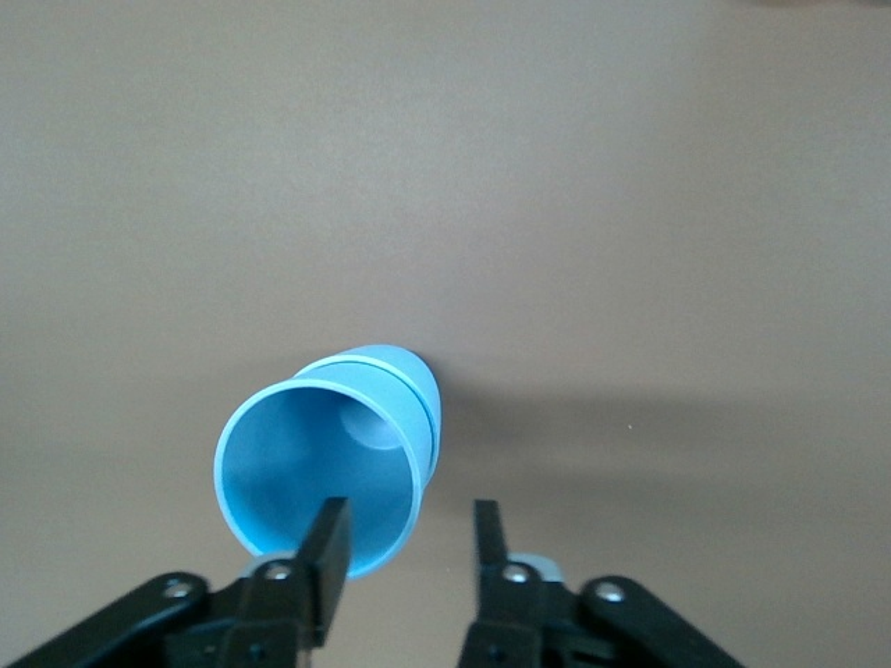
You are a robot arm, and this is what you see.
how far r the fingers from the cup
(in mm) 163 mm
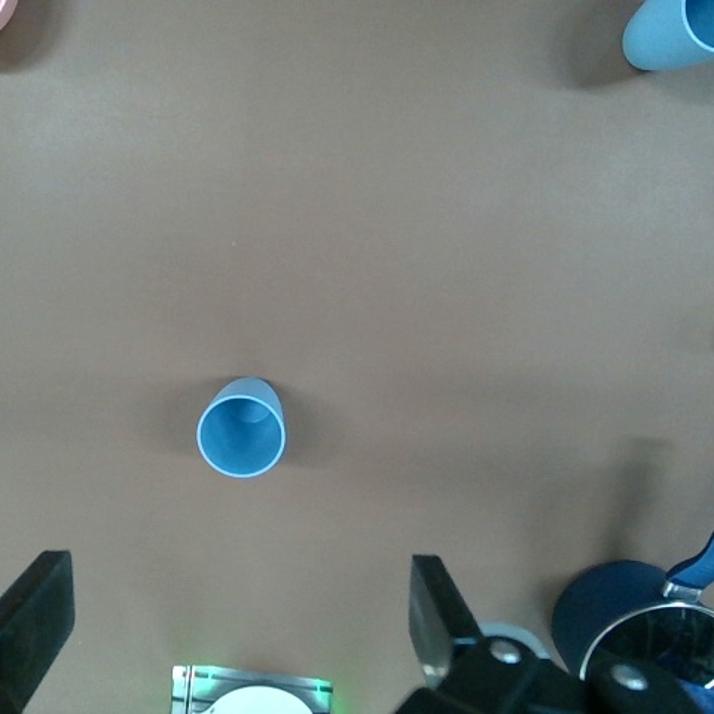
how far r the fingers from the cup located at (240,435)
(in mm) 423 mm
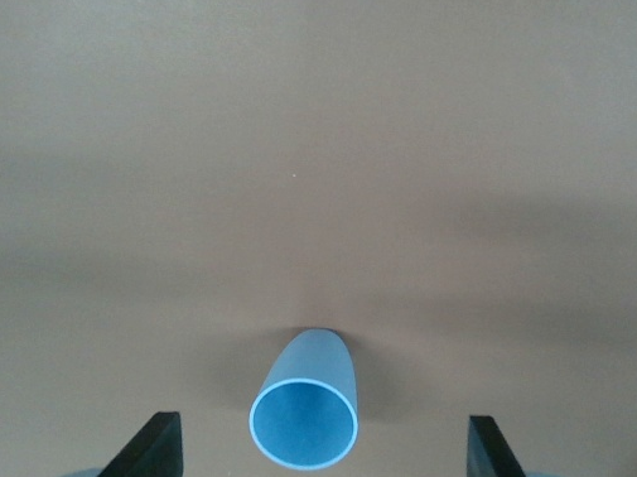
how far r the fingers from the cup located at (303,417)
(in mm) 258 mm
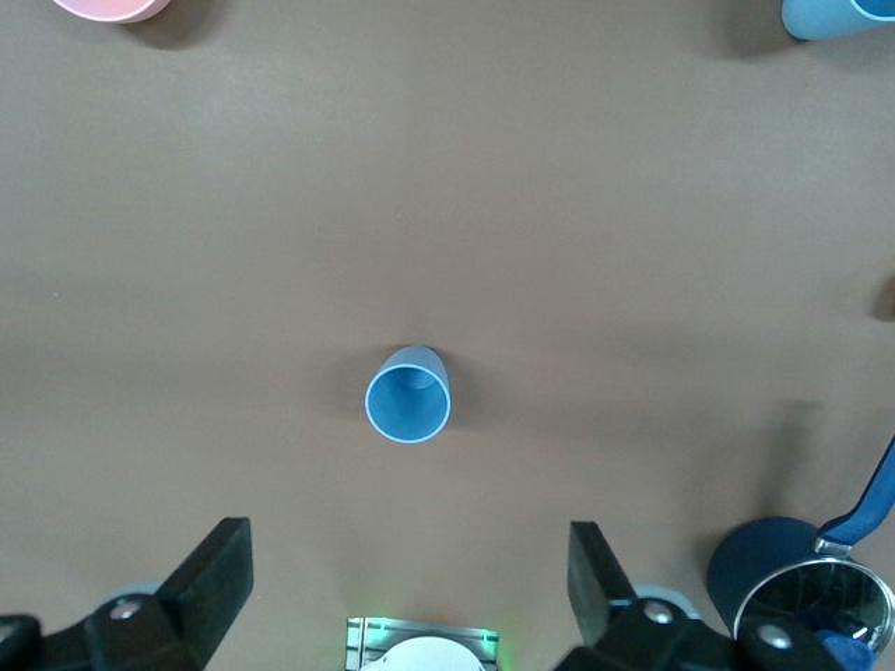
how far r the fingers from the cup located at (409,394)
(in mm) 417 mm
